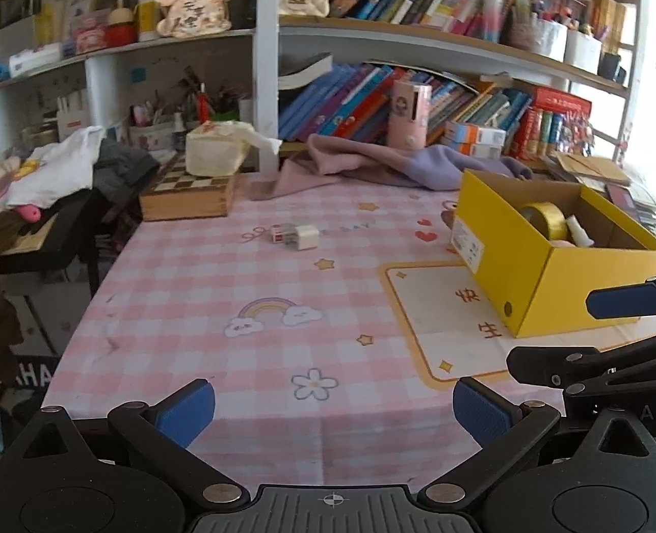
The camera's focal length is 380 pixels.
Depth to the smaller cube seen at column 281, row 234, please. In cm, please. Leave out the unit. 52.8
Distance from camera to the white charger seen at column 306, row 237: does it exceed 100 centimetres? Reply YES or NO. NO
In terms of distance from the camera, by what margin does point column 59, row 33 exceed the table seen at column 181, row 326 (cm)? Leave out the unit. 30.2
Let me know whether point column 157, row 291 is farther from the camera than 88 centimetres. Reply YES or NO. NO
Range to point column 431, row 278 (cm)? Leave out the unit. 47.5
